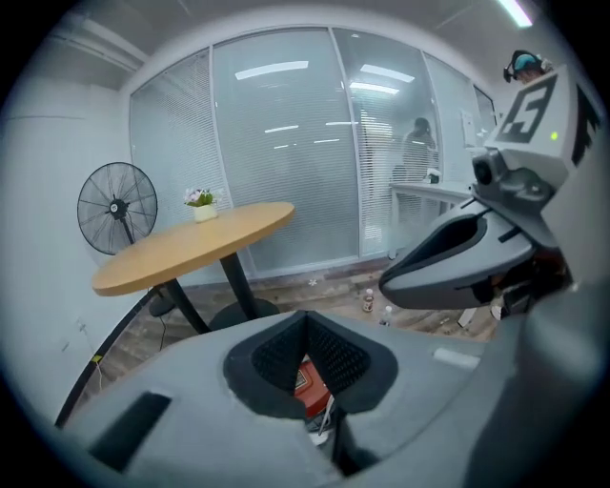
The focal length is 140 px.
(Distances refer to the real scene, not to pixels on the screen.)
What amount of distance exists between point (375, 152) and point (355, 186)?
13.95 inches

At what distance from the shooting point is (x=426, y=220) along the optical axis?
1.300 m

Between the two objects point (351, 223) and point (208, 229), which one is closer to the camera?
point (208, 229)

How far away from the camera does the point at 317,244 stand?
1328mm

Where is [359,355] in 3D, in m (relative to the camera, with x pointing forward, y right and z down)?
(0.054, 0.025, 0.054)

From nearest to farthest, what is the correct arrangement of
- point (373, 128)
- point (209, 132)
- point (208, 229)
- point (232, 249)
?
point (232, 249) → point (208, 229) → point (209, 132) → point (373, 128)

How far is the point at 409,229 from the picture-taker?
4.332ft

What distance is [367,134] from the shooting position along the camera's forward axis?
98.9 centimetres

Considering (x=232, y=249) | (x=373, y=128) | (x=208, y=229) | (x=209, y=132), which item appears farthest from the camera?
(x=373, y=128)

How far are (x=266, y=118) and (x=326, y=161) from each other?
0.584 m

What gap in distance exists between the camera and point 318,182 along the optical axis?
3.660ft

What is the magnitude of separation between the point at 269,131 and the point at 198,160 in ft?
2.082

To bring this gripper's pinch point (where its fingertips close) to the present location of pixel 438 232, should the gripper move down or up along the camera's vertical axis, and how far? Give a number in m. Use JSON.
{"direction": "up", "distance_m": 0.060}

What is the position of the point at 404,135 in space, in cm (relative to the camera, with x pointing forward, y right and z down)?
(99.3, 91.1, -96.0)

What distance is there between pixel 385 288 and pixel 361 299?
1029mm

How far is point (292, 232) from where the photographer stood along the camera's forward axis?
125.9cm

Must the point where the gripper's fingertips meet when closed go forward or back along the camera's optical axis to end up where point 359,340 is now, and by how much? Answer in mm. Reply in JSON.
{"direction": "back", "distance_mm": 50}

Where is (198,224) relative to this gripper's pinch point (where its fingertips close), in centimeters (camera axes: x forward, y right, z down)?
(48.0, -51.4, -12.7)

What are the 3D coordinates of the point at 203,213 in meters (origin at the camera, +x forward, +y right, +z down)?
(0.629, -0.511, -0.131)

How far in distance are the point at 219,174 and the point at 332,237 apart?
111.5 centimetres

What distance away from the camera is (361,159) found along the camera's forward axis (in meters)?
1.066

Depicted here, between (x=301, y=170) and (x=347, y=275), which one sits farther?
(x=347, y=275)

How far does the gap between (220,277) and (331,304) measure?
1.139m

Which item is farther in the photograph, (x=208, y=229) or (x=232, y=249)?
(x=208, y=229)

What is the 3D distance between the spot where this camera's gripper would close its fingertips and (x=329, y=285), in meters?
1.138

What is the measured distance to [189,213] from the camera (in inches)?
42.99

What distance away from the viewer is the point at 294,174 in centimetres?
107.9
